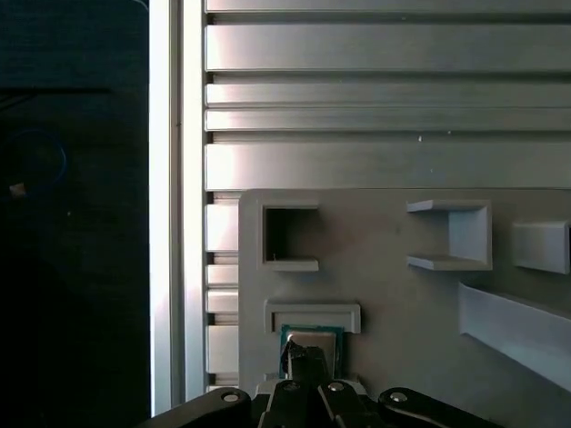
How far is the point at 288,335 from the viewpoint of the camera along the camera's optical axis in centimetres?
21.5

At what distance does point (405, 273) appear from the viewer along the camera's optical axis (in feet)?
0.755

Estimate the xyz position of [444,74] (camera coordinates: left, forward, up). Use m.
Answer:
(-0.107, 0.241, 0.094)

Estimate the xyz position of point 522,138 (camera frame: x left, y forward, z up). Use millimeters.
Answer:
(-159, 240, 51)

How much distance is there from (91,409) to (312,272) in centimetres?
119.2

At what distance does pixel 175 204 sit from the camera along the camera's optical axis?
23.9 cm

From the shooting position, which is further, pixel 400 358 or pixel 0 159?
pixel 0 159

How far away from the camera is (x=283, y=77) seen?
24.2cm

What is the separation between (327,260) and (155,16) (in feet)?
0.649

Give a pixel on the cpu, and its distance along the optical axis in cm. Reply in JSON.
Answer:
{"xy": [315, 340], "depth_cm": 21.3}

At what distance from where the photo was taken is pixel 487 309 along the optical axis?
0.202 meters

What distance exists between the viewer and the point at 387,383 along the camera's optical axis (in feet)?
0.749

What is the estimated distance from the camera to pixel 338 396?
4.14 inches

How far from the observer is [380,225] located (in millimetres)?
231

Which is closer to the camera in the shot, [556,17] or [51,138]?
[556,17]

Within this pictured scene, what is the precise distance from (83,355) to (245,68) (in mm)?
1164

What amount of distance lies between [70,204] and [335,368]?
3.708ft
